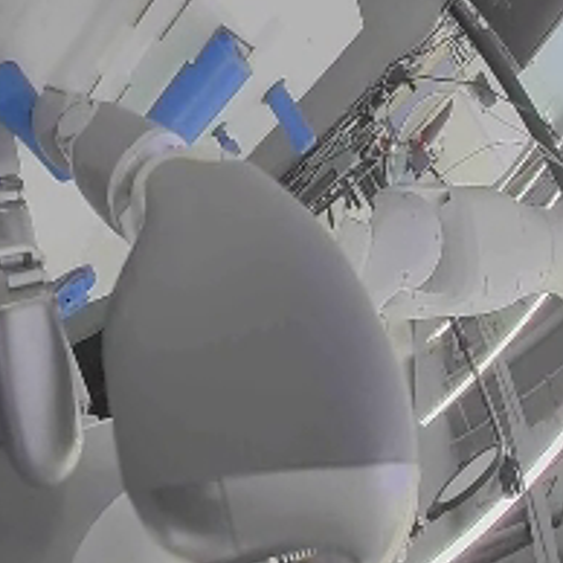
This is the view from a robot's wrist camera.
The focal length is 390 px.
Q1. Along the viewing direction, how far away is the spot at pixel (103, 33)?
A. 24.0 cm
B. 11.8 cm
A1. B. 11.8 cm

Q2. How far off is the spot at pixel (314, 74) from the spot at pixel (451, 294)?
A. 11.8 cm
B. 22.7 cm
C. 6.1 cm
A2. B. 22.7 cm

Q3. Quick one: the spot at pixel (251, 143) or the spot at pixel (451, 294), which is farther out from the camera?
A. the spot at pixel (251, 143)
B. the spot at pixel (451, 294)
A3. B. the spot at pixel (451, 294)

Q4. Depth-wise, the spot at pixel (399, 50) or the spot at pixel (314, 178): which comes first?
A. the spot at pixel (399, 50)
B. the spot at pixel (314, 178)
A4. A. the spot at pixel (399, 50)

